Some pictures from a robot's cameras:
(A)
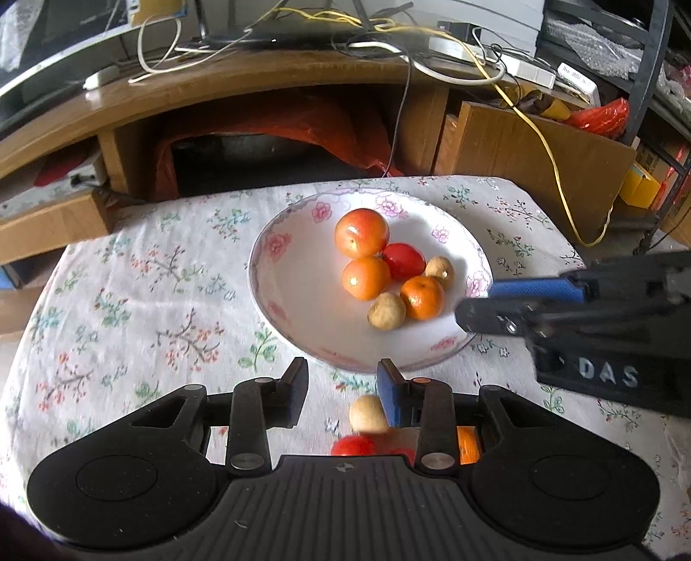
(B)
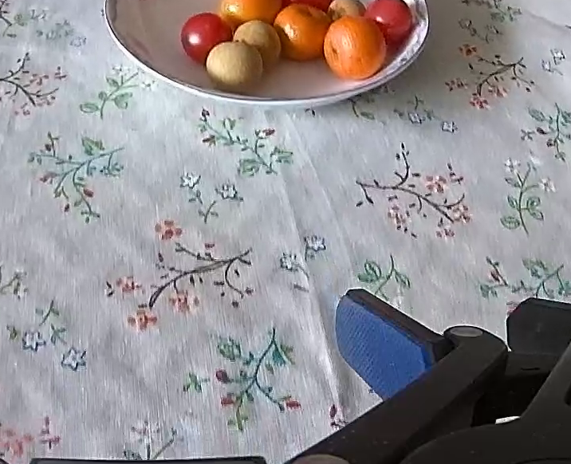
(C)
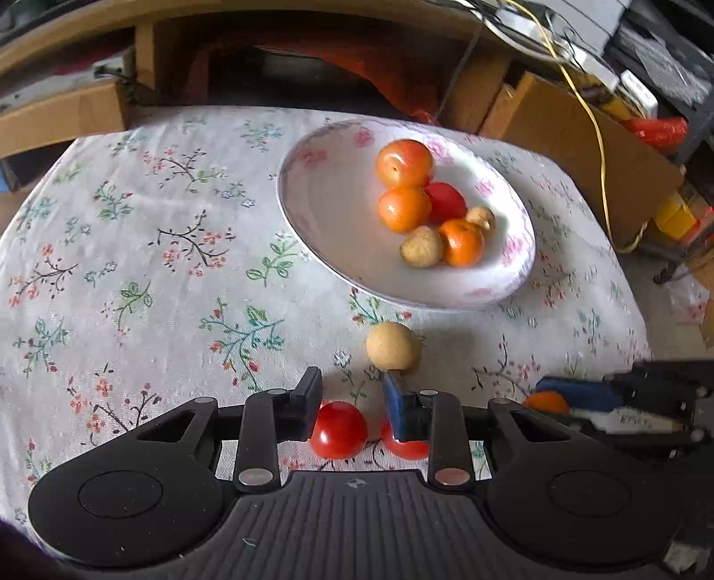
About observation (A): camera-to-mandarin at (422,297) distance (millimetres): 214
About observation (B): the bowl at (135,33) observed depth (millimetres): 298
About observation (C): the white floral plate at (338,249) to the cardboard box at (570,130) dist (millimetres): 349
